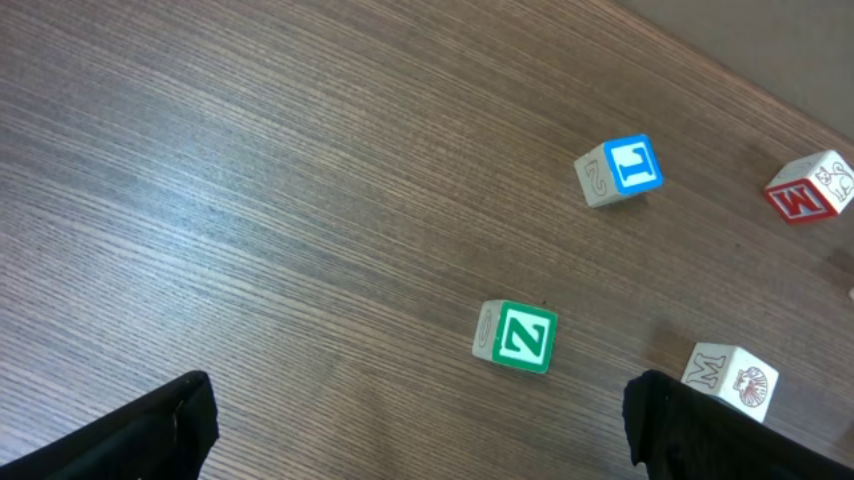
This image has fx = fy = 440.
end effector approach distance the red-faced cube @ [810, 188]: 18 centimetres
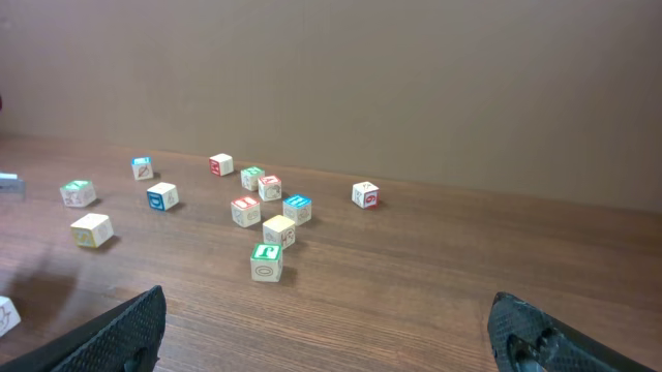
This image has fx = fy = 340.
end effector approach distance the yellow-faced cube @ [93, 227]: 27 centimetres
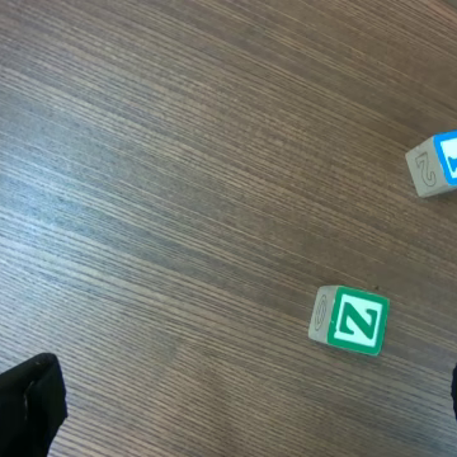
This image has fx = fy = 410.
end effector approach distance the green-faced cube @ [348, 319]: 10 centimetres
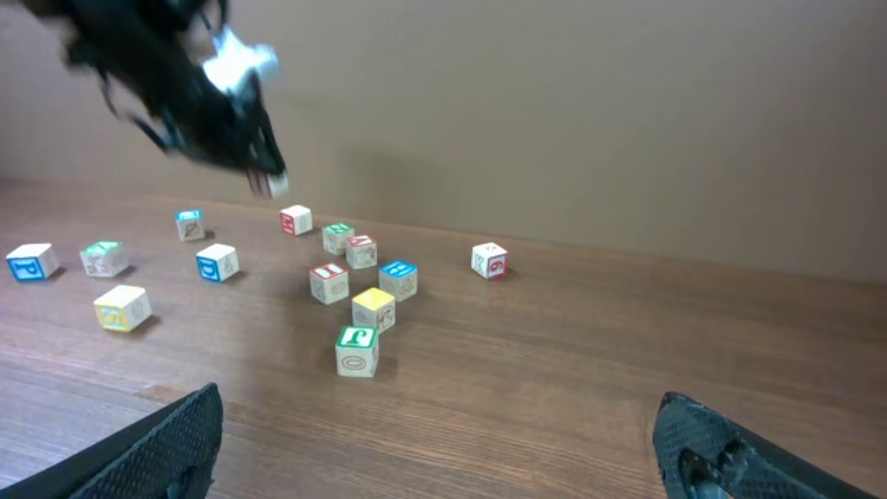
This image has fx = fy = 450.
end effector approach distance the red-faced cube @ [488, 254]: 40 centimetres
